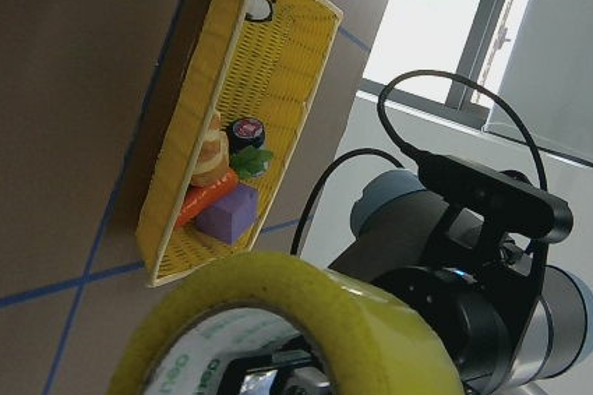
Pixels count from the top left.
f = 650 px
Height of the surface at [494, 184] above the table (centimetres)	37.7
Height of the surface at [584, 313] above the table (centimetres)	46.0
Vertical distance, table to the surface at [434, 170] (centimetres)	34.1
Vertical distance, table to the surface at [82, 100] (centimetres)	0.0
